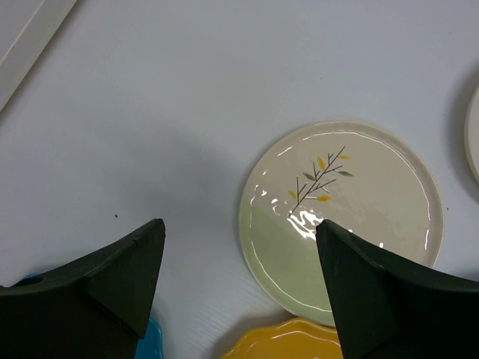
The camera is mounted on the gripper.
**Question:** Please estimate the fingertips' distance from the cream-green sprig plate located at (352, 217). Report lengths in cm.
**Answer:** 19.7 cm

